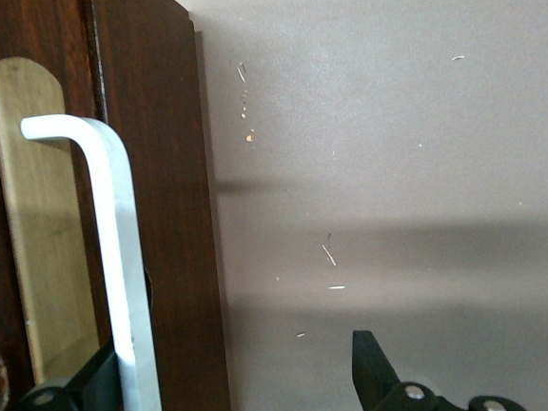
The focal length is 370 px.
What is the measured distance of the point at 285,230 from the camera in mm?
264

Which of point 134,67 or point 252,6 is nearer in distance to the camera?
point 134,67

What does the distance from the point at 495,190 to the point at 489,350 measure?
4.12 inches

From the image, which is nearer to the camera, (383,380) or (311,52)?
(383,380)

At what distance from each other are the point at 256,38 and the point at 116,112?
0.122 meters

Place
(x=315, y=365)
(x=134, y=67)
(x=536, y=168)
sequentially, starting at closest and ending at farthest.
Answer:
(x=134, y=67) < (x=536, y=168) < (x=315, y=365)

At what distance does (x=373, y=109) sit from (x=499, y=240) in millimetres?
113

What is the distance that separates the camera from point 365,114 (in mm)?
238

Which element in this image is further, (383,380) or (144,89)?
(144,89)

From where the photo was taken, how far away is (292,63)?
0.245 meters

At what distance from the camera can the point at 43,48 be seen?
0.448 ft

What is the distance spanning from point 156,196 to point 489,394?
252 millimetres

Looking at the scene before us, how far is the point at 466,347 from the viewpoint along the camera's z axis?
0.245 m

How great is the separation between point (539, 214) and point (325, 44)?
16.8 centimetres

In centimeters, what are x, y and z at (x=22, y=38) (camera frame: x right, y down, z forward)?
(-9.0, -6.0, 12.9)

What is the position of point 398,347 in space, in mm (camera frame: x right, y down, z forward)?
(86, 98, 256)

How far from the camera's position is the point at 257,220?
0.269 metres

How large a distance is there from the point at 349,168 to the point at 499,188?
9.1cm

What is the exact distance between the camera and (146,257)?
0.617 ft

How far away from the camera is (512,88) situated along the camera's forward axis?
0.215m

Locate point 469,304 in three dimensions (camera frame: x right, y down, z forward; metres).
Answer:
(0.126, 0.064, 0.240)

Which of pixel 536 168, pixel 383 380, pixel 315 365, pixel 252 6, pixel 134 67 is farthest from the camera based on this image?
pixel 315 365

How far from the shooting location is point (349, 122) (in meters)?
0.242
